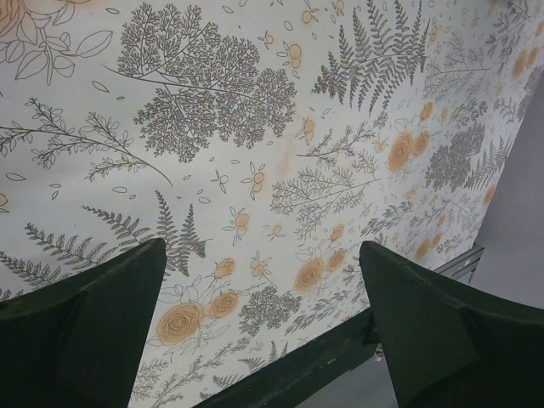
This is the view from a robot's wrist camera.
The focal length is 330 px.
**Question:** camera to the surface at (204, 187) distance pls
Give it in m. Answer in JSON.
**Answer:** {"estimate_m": 0.236}

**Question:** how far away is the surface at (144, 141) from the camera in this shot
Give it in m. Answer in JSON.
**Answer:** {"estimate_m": 0.199}

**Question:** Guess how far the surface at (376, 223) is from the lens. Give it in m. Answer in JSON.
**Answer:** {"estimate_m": 0.403}

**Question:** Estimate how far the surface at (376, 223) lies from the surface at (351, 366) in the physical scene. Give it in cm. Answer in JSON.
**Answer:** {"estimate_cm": 27.3}

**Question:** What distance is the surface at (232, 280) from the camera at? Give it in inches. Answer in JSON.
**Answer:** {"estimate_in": 11.4}

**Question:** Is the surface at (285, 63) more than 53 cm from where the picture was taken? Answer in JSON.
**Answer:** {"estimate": false}

